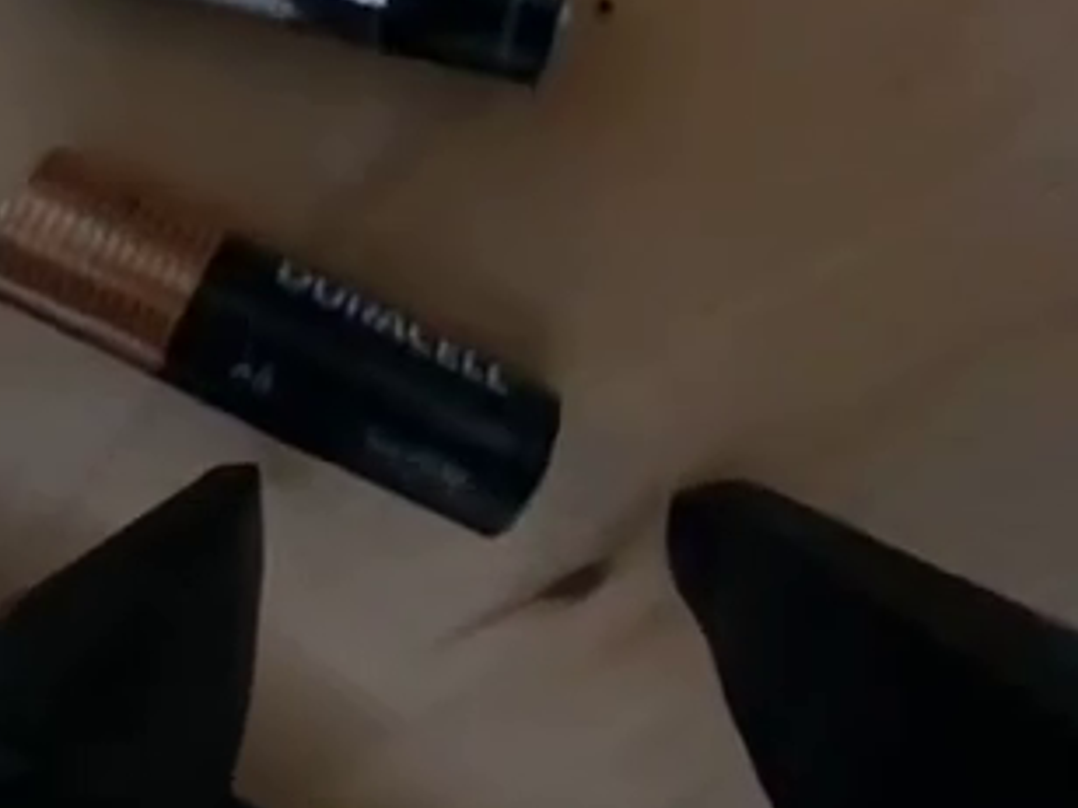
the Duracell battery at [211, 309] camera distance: 9 cm
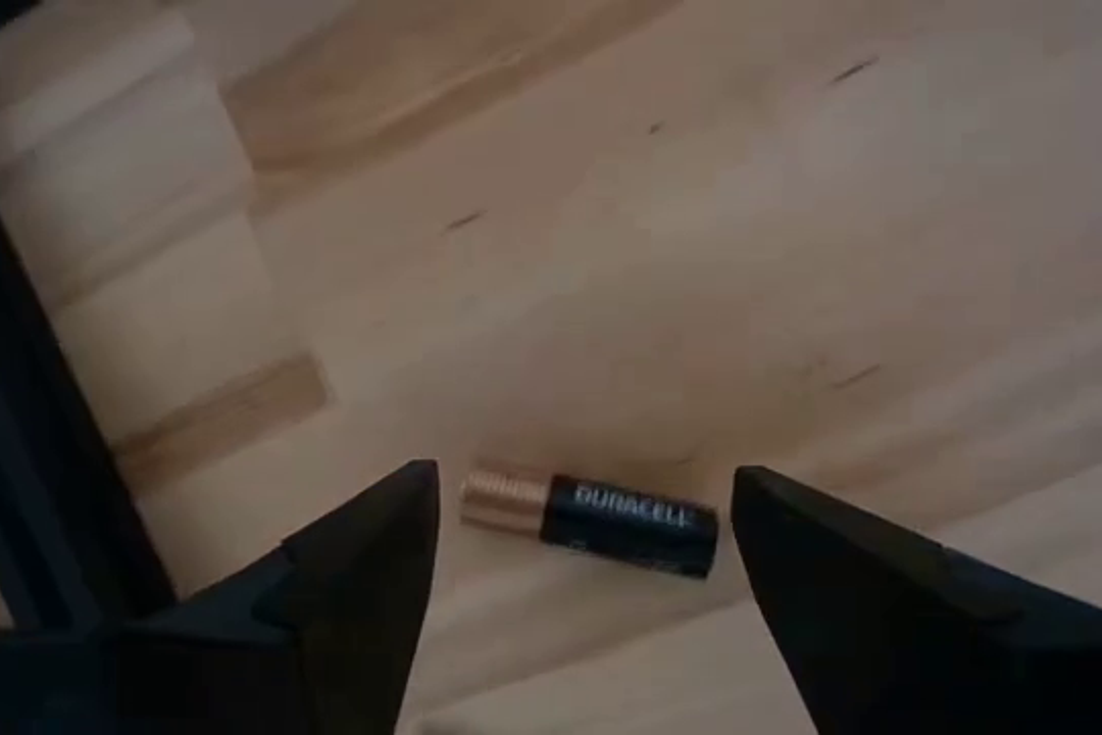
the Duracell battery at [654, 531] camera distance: 13 cm
